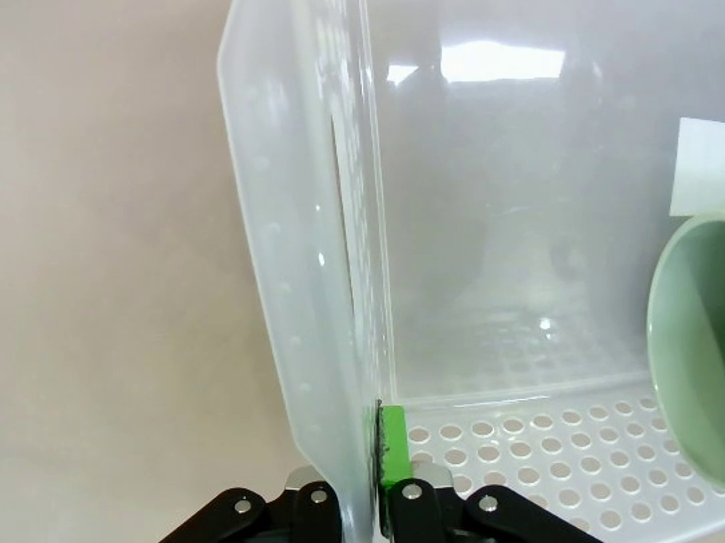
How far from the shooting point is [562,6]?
13.6cm

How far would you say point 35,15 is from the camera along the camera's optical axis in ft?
0.432

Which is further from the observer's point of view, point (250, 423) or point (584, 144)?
point (250, 423)

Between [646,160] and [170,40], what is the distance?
0.576 ft

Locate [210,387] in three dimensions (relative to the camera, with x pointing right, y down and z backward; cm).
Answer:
(-6.4, 4.8, -19.3)

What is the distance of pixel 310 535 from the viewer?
86 millimetres

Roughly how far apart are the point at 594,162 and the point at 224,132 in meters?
0.130

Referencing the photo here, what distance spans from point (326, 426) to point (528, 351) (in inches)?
4.87

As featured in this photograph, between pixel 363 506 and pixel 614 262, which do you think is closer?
pixel 363 506

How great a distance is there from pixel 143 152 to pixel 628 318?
7.91 inches

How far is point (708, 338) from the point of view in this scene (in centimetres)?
16.1

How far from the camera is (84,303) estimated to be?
180 millimetres

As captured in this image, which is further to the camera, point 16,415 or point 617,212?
point 16,415

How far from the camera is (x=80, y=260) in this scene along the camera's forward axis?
172mm

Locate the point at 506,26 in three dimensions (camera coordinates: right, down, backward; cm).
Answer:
(4.8, -8.2, -14.2)

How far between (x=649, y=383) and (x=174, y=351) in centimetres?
20.8

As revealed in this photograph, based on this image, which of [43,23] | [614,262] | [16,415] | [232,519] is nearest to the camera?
[232,519]

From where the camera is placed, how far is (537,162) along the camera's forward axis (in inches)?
6.29

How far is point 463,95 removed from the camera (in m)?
0.152

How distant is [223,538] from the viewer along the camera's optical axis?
0.085 meters

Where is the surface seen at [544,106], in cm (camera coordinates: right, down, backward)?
(6.2, -5.7, -15.2)

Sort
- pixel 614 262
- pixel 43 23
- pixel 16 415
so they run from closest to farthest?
pixel 43 23, pixel 614 262, pixel 16 415

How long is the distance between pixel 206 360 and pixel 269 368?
2.7 centimetres
